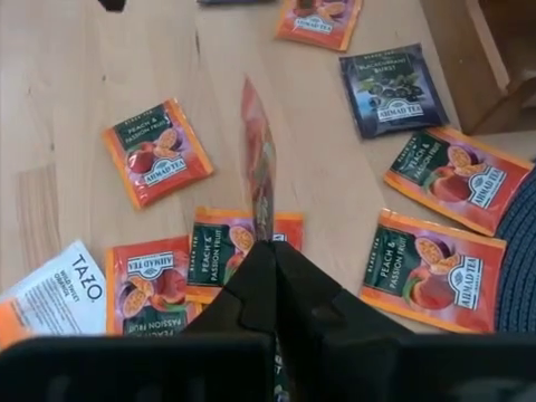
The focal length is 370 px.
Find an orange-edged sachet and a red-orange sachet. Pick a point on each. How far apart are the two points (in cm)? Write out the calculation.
Orange-edged sachet: at (434, 262), depth ~ 23.1 cm
Red-orange sachet: at (159, 156), depth ~ 27.9 cm
Gap in the image plane ~ 19.9 cm
Depth gap = 27.9 - 23.1 = 4.8 cm
Distance = sqrt(gap in the image plane**2 + depth gap**2) = sqrt(19.9**2 + 4.8**2) = 20.5 cm
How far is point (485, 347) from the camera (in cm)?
3.6
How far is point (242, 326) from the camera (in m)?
0.060
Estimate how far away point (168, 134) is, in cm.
28.7
